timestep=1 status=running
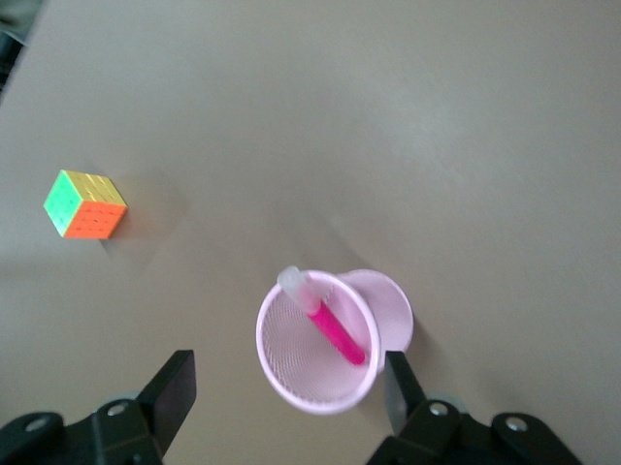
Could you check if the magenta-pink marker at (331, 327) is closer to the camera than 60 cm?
Yep.

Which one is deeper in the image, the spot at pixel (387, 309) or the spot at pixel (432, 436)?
The spot at pixel (387, 309).

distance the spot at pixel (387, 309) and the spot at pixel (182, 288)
About 24.3 cm.

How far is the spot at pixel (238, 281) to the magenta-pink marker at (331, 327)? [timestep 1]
About 15.3 cm.

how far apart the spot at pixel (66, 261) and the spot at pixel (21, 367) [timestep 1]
About 21.2 cm.

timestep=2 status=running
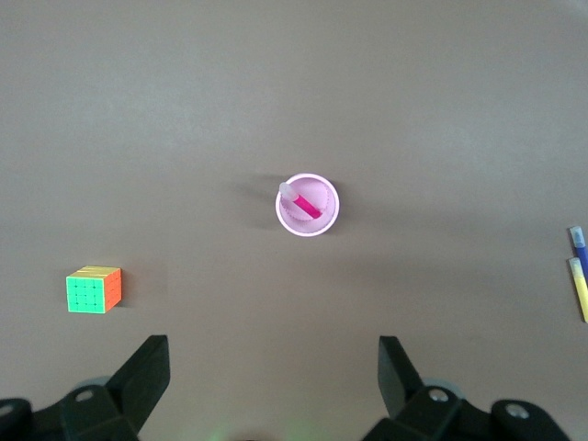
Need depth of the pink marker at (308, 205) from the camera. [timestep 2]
About 54.9 cm.

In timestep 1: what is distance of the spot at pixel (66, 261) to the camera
About 54.7 cm.

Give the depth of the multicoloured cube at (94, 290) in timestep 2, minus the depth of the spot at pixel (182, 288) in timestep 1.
12.9 cm.

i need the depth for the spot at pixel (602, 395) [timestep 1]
About 24.6 cm.

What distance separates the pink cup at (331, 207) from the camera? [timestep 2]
About 55.0 cm.

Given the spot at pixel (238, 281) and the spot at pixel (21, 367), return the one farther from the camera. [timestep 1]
The spot at pixel (21, 367).

